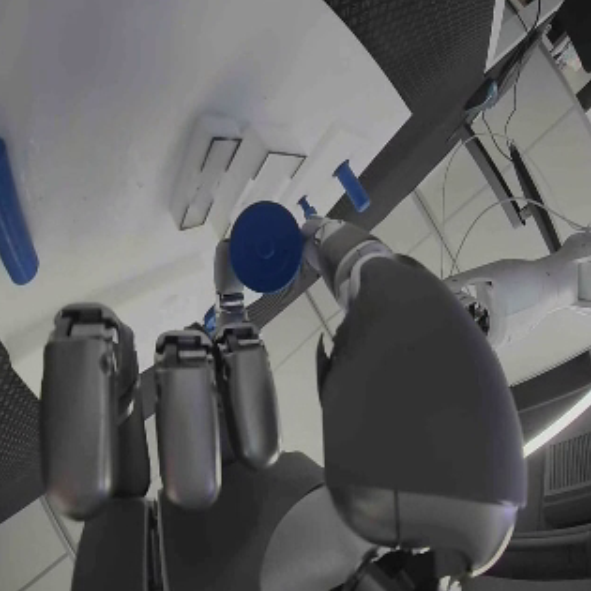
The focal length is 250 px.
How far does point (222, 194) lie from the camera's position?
139 millimetres

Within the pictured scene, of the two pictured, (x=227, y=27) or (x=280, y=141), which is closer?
(x=227, y=27)

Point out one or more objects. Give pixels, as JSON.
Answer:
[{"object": "board", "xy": [128, 29]}]

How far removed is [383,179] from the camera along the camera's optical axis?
0.502m

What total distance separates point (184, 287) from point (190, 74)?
0.168 metres

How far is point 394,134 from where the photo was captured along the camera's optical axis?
1.032 feet

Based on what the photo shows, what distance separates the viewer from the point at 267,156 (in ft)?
0.421

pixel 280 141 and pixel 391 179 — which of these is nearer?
pixel 280 141

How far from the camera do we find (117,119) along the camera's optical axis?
7.2 cm

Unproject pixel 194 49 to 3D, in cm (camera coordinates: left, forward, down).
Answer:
(3.7, 7.4, -7.5)

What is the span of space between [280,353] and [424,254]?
3.469 ft

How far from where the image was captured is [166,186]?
0.385 ft

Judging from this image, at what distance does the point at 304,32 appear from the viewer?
0.098 metres

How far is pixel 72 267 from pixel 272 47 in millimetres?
132

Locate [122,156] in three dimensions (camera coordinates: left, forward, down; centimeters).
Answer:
(7.2, 8.5, -4.7)

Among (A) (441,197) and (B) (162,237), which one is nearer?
(B) (162,237)

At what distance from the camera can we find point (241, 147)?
0.122 metres

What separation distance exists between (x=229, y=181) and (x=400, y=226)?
1.542m
